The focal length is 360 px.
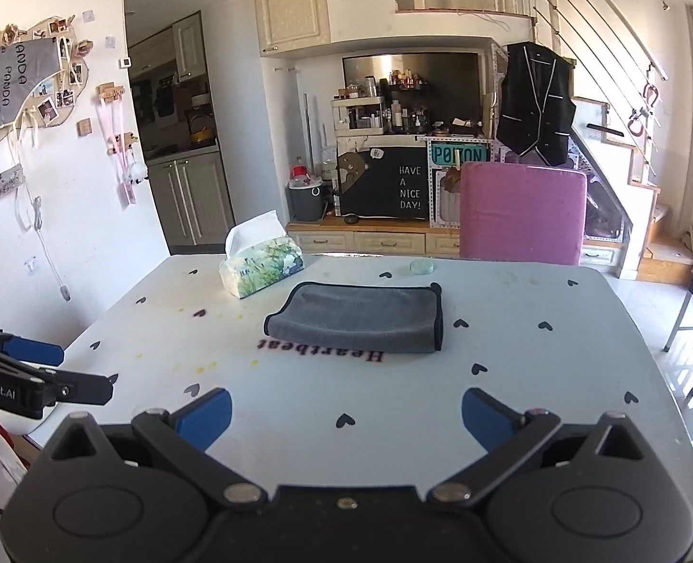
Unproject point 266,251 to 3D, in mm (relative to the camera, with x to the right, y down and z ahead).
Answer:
(-176, -67, 770)

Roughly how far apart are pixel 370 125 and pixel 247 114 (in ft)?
2.756

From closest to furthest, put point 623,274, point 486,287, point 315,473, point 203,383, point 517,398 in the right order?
point 315,473
point 517,398
point 203,383
point 486,287
point 623,274

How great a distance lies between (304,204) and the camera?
2.511 meters

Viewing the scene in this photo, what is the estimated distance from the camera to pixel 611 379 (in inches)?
16.76

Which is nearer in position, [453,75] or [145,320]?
[145,320]

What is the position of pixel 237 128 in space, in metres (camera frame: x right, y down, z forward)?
(-0.761, -1.080, 2.248)

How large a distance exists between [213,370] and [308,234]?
2045mm

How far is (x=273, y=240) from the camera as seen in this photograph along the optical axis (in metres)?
0.795

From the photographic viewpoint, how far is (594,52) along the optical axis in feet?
4.524

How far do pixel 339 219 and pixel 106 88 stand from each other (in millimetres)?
1800

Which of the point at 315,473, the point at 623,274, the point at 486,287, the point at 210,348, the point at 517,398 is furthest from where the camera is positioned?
the point at 623,274

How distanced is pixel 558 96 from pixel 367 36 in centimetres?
115.0

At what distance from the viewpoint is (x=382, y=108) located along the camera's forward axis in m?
2.121

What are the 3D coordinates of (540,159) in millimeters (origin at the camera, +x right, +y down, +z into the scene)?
(1148, -741, 1803)

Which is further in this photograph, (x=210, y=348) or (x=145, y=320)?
(x=145, y=320)

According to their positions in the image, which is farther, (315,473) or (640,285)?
(640,285)

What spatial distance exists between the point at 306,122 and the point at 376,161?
0.767 m

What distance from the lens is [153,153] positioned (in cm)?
275.4

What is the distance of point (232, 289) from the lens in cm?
74.9

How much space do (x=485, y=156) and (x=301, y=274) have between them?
1660 mm

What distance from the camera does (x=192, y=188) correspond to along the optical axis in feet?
8.588

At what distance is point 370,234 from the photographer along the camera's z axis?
2404 mm
